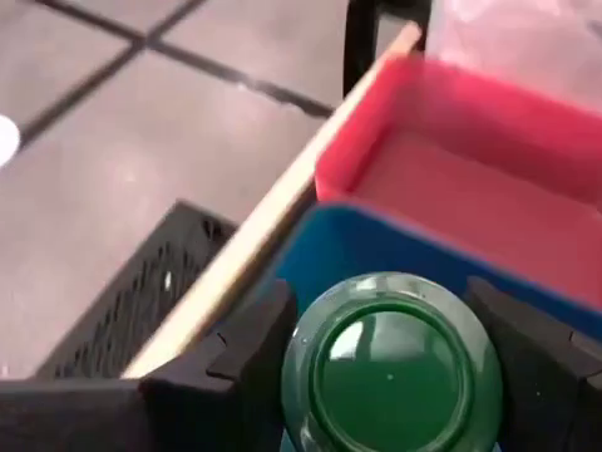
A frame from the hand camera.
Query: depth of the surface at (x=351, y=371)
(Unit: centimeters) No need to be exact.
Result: ~7 centimeters.
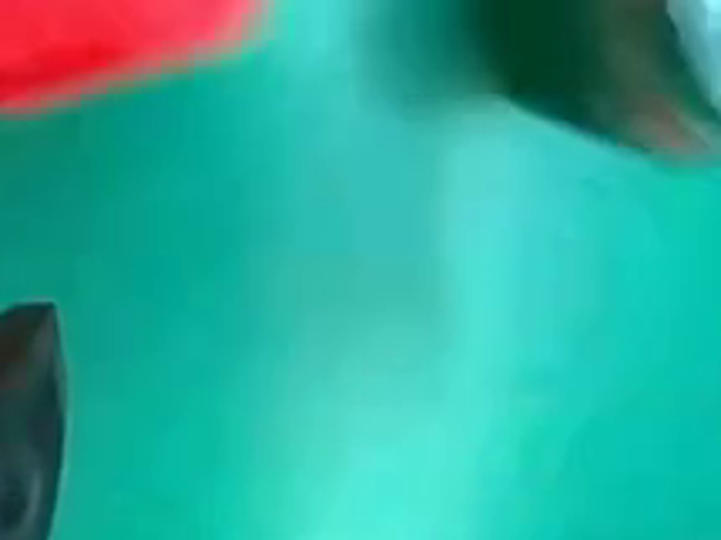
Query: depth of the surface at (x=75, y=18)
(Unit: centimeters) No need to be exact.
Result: ~13 centimeters.
